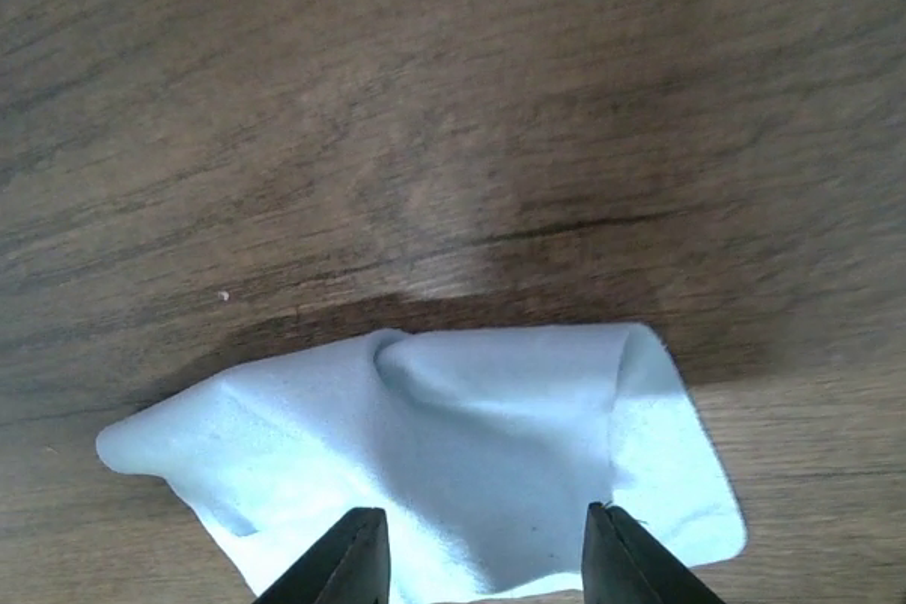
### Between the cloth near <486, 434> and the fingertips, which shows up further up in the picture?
the cloth near <486, 434>

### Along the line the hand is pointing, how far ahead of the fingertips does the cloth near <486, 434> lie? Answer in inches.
0.9

